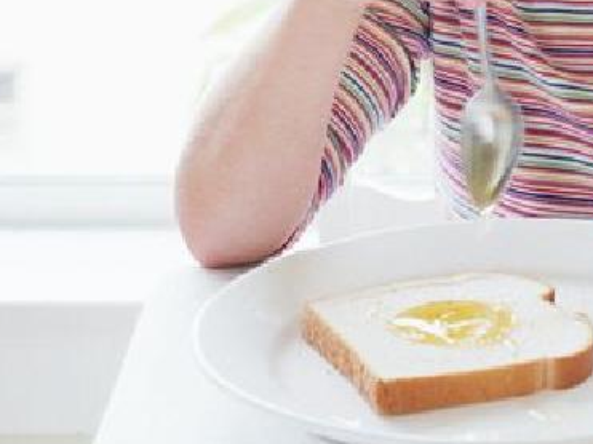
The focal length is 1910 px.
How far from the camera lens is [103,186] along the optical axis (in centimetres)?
187

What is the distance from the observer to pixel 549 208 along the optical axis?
1336 millimetres

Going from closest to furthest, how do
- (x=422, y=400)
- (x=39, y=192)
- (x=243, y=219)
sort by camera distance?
(x=422, y=400), (x=243, y=219), (x=39, y=192)

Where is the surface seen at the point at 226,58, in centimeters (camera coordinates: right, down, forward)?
(-7, -16, 189)

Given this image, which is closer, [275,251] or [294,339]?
[294,339]

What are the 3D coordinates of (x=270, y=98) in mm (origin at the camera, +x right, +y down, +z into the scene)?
(-17, -80, 1237)

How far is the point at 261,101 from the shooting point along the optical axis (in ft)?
4.06

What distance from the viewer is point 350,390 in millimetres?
917

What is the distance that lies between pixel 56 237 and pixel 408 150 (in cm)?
35

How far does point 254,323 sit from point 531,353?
0.54ft

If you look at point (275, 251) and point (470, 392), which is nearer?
point (470, 392)

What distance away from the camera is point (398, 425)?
86 centimetres

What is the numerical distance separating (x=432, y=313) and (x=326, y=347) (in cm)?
6

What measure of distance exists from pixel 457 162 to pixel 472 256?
0.91 ft

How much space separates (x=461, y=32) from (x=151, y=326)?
1.31 ft

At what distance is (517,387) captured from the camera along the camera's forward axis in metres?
0.89

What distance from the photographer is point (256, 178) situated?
3.95ft

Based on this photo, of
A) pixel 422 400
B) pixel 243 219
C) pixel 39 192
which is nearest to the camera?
pixel 422 400

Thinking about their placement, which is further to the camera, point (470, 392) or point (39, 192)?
point (39, 192)

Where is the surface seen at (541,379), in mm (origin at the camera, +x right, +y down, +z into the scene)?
(114, 73, 889)

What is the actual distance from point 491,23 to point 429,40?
5 centimetres

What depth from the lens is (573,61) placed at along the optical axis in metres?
1.32

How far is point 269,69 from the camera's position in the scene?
4.04 feet
